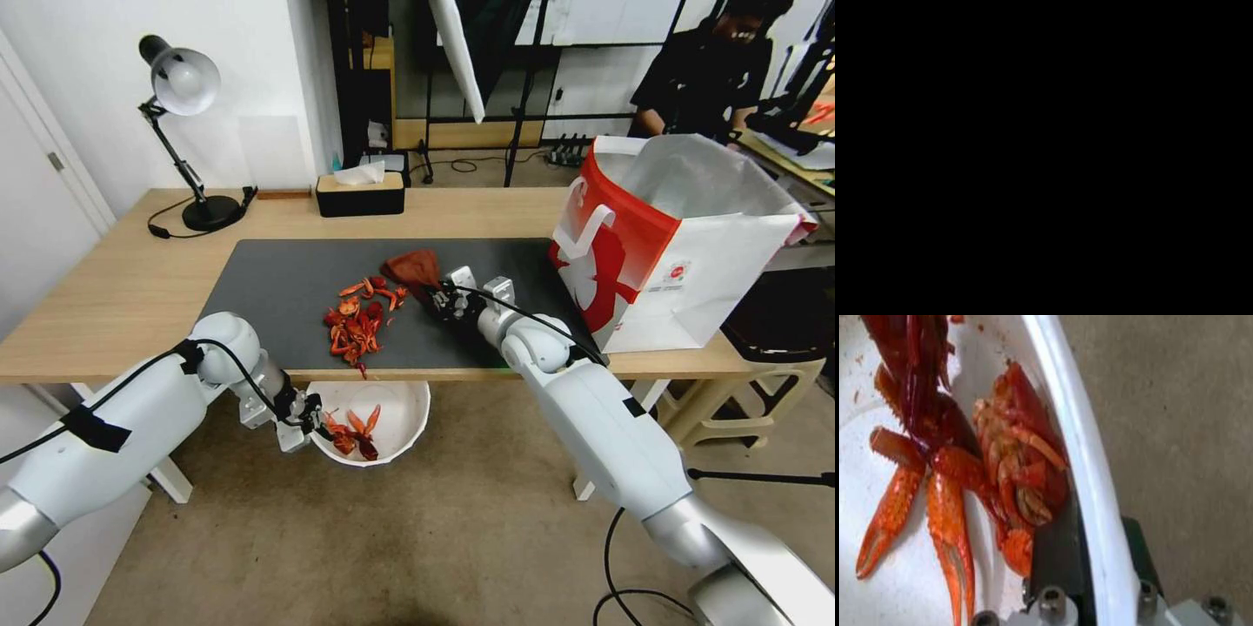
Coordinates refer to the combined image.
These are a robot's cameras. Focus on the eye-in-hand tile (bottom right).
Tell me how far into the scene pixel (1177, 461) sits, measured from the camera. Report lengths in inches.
27 in
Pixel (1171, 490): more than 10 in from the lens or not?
yes
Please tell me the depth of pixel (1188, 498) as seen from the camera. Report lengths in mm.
679 mm
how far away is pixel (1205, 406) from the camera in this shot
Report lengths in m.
0.64 m
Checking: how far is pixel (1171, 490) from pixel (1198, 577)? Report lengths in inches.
6 in
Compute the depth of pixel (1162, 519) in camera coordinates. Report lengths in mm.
703 mm
